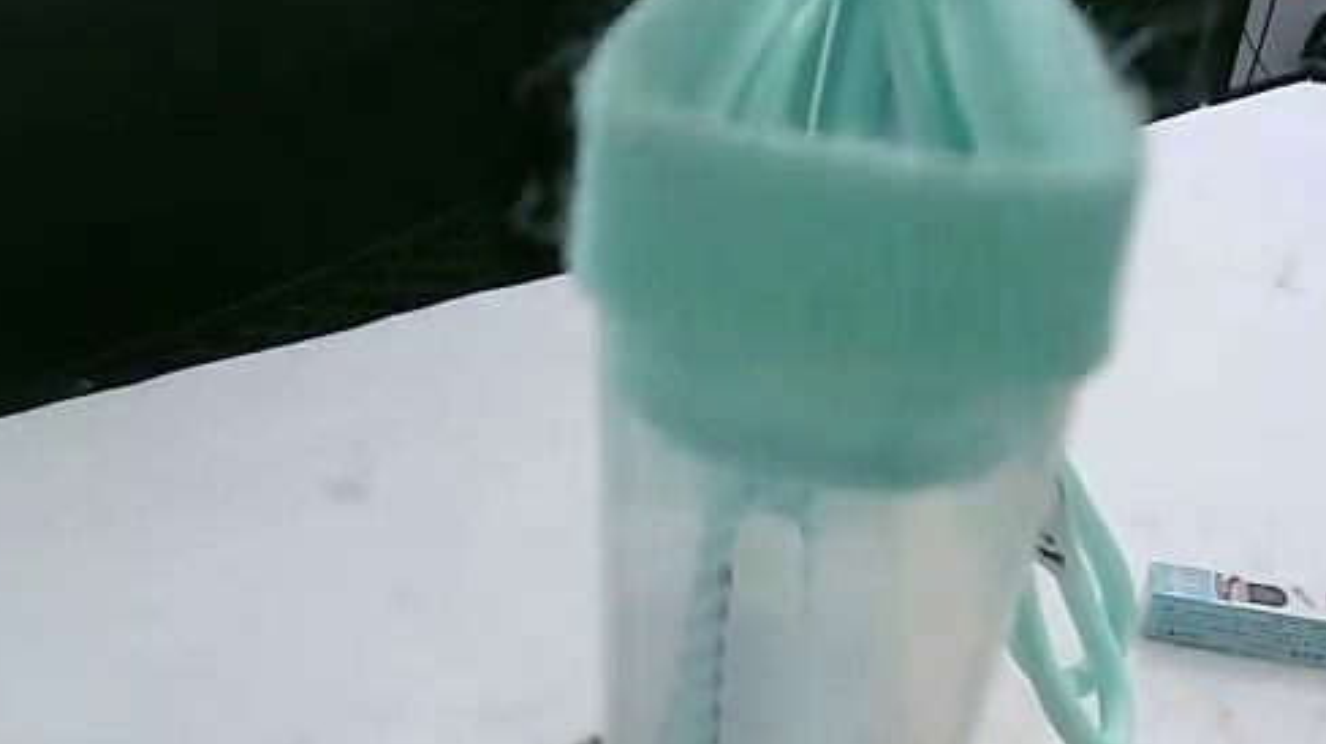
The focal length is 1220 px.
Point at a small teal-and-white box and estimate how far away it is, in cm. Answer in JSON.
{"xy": [1205, 609], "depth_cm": 31.1}
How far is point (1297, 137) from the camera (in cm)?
57.2
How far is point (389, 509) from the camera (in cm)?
37.8
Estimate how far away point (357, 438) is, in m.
0.406
